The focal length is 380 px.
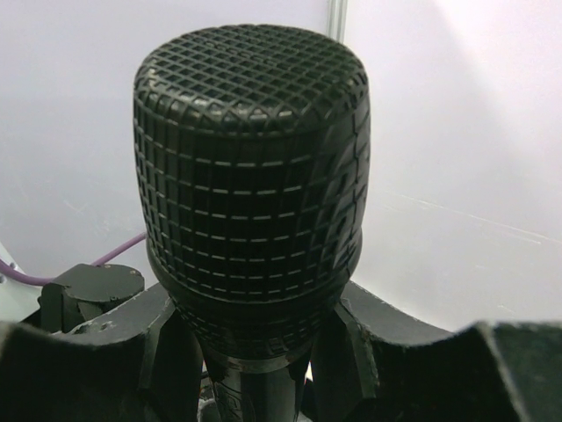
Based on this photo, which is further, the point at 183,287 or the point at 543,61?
the point at 543,61

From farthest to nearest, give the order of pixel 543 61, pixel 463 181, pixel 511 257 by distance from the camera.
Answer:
pixel 463 181 > pixel 511 257 > pixel 543 61

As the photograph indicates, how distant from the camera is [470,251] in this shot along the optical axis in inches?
26.88

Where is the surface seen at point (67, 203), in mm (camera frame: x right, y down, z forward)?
(-383, -13, 656)

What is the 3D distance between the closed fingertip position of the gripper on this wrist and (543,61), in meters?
0.612

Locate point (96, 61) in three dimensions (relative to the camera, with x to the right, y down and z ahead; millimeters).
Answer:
(-312, -251, 620)

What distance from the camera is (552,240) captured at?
577 millimetres

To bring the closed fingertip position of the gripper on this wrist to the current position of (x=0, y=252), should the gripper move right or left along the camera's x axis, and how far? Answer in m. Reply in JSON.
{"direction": "left", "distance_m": 0.218}

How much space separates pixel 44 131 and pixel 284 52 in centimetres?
68.0

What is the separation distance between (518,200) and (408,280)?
0.880ft

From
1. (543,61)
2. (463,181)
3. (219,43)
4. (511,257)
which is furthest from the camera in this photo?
(463,181)

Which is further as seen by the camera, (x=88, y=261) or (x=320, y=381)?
(x=88, y=261)

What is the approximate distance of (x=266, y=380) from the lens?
91 millimetres

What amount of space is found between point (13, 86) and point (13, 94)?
0.039 feet

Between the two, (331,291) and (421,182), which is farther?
(421,182)

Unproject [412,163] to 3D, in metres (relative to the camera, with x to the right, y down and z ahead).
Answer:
(0.256, -0.094, 0.759)

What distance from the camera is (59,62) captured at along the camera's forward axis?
591 millimetres

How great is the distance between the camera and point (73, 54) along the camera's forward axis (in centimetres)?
59.9

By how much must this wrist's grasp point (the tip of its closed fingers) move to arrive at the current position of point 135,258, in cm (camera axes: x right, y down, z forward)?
(-28.6, 7.8, 60.7)

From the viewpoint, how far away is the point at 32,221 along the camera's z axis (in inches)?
24.84

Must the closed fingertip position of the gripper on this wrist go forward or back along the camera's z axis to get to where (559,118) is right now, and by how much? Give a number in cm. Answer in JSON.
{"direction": "forward", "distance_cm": 40.7}

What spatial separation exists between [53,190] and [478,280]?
75.6cm

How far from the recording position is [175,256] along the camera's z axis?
6.2 centimetres

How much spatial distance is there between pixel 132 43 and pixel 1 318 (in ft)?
1.718

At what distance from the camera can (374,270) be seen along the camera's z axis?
871 millimetres

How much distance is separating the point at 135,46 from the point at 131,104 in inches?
3.90

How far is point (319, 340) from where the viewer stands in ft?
0.318
